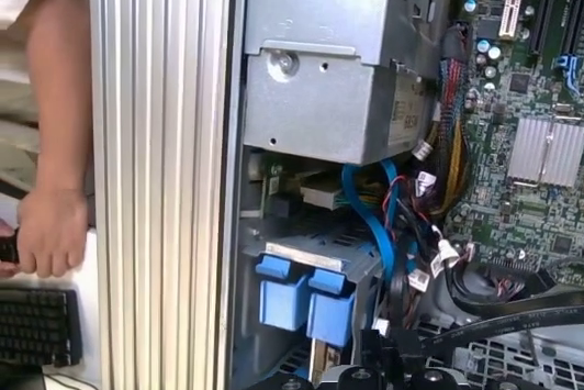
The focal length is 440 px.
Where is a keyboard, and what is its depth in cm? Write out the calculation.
Location: (38, 319)
Edge pixels: (40, 289), (40, 366)
Size in pixels = 366 - 289 = 77 px
Real size ≈ 12.5 cm
Distance from the camera = focal length × real size / size in pixels = 440 × 12.5 / 77 = 71.4 cm
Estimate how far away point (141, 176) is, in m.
0.450
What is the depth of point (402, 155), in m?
0.310
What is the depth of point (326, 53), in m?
0.188
